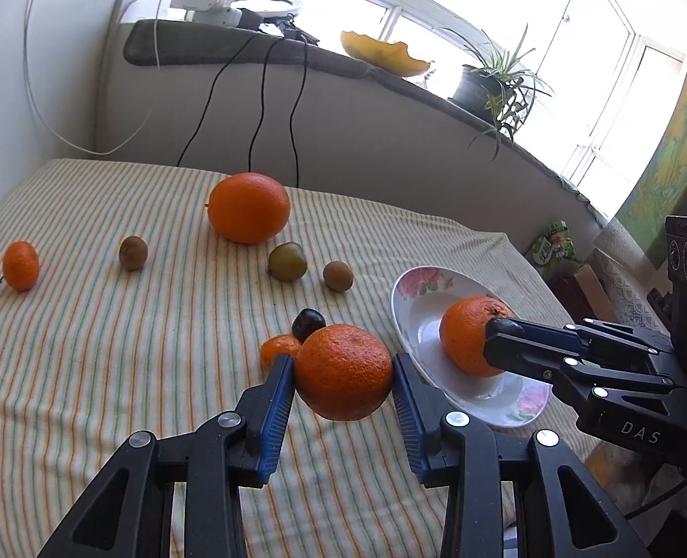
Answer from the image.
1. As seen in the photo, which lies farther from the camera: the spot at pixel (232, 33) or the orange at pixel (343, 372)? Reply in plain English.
The more distant is the spot at pixel (232, 33).
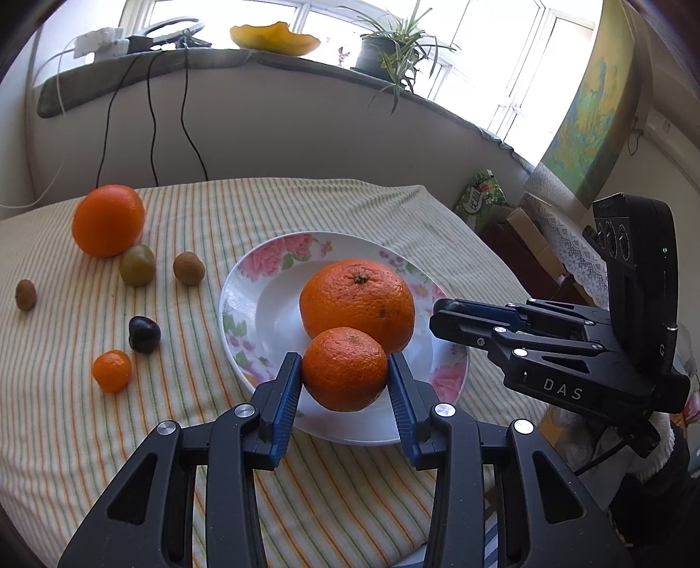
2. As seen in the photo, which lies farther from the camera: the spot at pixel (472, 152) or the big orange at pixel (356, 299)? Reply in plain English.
The more distant is the spot at pixel (472, 152).
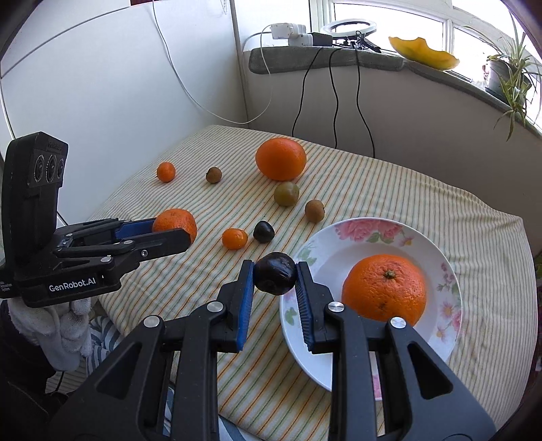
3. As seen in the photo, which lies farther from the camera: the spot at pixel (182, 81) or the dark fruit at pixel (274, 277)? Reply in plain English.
The more distant is the spot at pixel (182, 81).
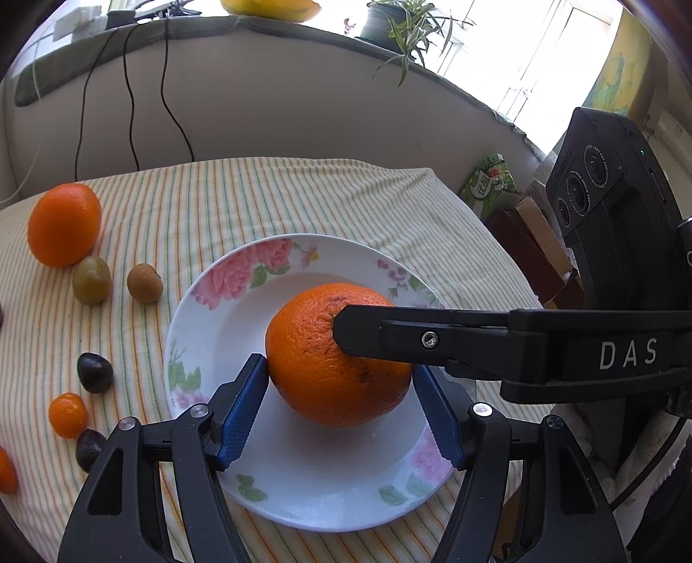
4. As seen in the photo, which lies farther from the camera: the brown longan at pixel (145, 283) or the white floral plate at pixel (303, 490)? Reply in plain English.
The more distant is the brown longan.
